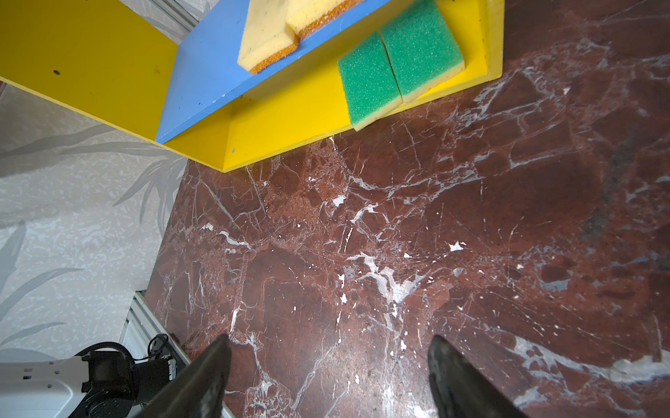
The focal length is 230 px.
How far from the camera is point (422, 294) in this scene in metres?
0.25

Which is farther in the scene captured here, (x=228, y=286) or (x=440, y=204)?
(x=228, y=286)

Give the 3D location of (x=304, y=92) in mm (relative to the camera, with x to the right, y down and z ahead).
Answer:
(-39, -197, 418)

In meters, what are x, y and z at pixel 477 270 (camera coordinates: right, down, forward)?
(0.145, 0.053, 0.226)

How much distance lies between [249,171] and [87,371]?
38.4 cm

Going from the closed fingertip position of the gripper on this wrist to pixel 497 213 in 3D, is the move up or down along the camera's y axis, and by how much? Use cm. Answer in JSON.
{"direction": "up", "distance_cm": 4.8}

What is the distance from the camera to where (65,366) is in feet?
1.11

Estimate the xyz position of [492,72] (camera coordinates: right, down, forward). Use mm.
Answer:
(175, -135, 246)

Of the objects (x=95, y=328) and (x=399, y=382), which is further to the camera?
(x=95, y=328)

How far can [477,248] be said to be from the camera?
0.23 meters

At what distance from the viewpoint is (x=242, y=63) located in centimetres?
24.5

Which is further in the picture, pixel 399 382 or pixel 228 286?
pixel 228 286

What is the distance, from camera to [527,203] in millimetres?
216

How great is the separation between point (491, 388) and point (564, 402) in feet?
0.64

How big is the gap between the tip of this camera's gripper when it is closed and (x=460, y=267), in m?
0.19

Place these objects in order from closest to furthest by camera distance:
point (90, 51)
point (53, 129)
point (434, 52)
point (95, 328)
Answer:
point (434, 52) < point (90, 51) < point (53, 129) < point (95, 328)

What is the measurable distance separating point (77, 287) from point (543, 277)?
0.90 metres

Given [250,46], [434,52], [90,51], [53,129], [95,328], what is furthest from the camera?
[95,328]

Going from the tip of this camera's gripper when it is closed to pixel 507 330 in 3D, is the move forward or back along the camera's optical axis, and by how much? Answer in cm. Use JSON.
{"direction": "forward", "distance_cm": 10.9}

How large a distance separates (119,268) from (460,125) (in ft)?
2.77

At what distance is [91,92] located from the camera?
0.36 meters

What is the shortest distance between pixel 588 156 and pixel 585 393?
173 millimetres

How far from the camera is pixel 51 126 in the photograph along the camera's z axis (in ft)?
1.70

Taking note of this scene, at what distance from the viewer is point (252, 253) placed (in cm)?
42.0

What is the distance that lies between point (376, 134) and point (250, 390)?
0.40 metres

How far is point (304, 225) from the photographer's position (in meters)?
0.36

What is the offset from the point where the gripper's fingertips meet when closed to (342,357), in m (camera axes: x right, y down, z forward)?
(0.021, 0.115, 0.189)
